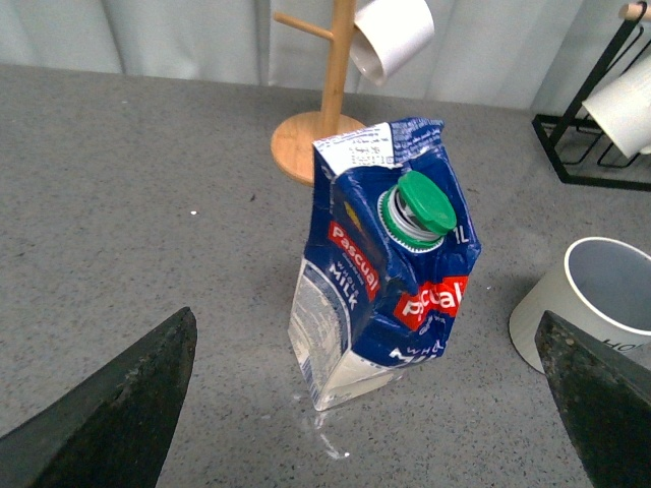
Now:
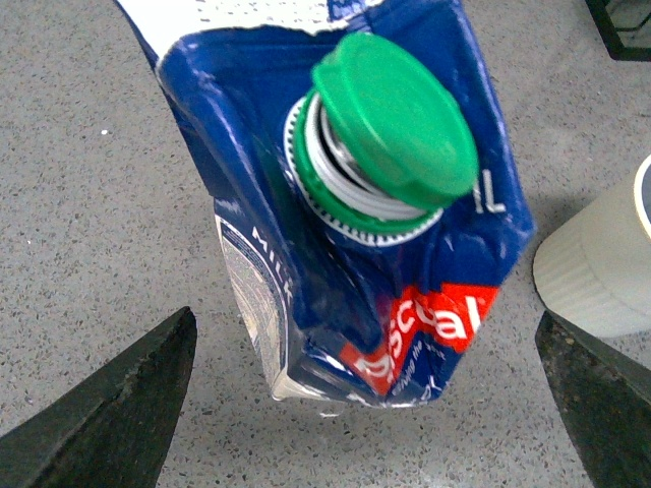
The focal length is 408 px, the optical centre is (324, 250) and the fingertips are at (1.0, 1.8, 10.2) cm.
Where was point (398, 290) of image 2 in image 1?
[422, 280]
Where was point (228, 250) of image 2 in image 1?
[303, 286]
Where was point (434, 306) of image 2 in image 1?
[439, 290]
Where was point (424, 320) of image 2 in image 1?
[434, 302]
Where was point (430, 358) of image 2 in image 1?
[437, 325]
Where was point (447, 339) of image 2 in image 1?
[445, 308]
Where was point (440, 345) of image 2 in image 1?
[443, 313]
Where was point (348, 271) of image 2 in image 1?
[403, 263]
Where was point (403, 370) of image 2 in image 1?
[424, 322]
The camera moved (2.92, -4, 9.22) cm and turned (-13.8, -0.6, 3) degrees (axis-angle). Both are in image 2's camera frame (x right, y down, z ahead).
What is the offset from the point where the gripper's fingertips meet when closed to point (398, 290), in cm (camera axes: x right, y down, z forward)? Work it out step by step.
Same point in image 1: (422, 280)
Lens distortion: small
Corrected for the turn = (422, 280) rotated by (13.8, 0.6, -3) degrees = (427, 176)
Parallax in y = 176 - 290 = -114 px
Pixels from centre = 176 - 250 = -74 px
Depth = (focal length × move down - pixels from centre × move ahead) / parallax = (408 × (-4) - (-74) × 9.22) / (-114) = (-1632 - (-682.28)) / (-114) = -949.72 / (-114) = 8.3 cm
Right of the camera = (x - centre x) × depth / focal length = (398 - 324) × 8.3 / 408 = 1.5 cm
Down from the camera = (y - centre y) × depth / focal length = (290 - 250) × 8.3 / 408 = 0.8 cm
From the fingertips = (right, down, depth) - fingertips = (1.5, 0.8, 8.3) - (1.0, 1.8, 10.2) = (0.5, -1.0, -1.9) cm
Is that point where the fingertips would close? no
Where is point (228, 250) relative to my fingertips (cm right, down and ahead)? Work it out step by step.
Same point in image 1: (303, 286)
Lens distortion: small
Corrected for the turn = (303, 286) rotated by (13.8, 0.6, -3) degrees = (306, 188)
Parallax in x = 306 - 228 = 78 px
Pixels from centre = 306 - 324 = -18 px
Depth = (focal length × move right - pixels from centre × move ahead) / parallax = (408 × 2.92 - (-18) × 9.22) / 78 = (1191.36 - (-165.96)) / 78 = 1357.32 / 78 = 17.4 cm
Right of the camera = (x - centre x) × depth / focal length = (228 - 324) × 17.4 / 408 = -4.1 cm
Down from the camera = (y - centre y) × depth / focal length = (250 - 250) × 17.4 / 408 = 0.0 cm
From the fingertips = (right, down, depth) - fingertips = (-4.1, 0.0, 17.4) - (1.0, 1.8, 10.2) = (-5.1, -1.8, 7.2) cm
Is that point where the fingertips would close? no
